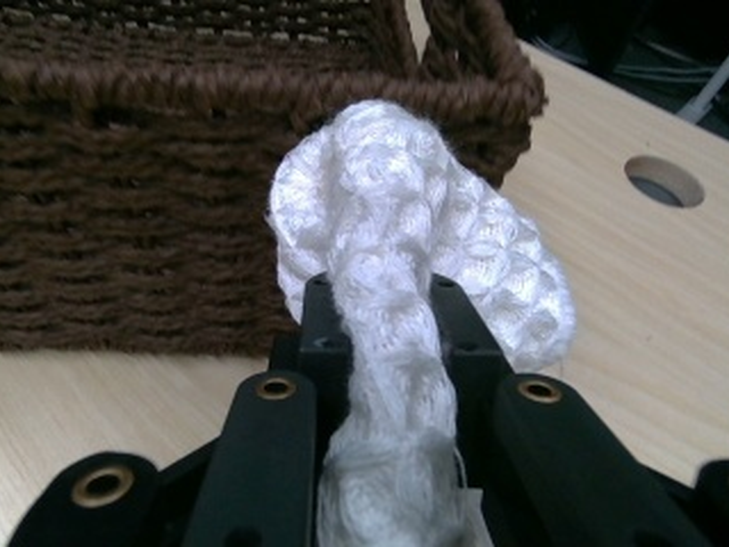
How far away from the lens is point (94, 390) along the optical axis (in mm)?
189

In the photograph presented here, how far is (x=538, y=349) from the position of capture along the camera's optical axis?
0.101 m

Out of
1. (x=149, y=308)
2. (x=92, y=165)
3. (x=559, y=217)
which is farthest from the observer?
(x=559, y=217)

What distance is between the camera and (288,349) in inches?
3.50

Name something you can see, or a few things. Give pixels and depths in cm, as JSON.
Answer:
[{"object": "white cloth", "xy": [418, 229], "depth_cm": 8.4}]

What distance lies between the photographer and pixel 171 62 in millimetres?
325

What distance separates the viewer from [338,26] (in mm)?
356

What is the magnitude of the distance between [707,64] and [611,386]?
208.6 cm

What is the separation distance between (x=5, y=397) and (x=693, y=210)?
0.377 meters

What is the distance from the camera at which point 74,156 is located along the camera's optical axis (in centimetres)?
12.4

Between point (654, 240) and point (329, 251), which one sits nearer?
point (329, 251)

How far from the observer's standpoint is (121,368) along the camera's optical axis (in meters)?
0.197

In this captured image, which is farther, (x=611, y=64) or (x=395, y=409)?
(x=611, y=64)

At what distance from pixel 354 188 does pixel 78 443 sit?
0.522ft

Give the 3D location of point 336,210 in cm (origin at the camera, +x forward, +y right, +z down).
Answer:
(8.9, -0.5, -1.1)

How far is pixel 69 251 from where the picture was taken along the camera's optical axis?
0.494ft

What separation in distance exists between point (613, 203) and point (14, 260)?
0.310m

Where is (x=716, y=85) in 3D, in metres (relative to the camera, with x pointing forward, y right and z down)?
(1.630, 1.104, -0.592)
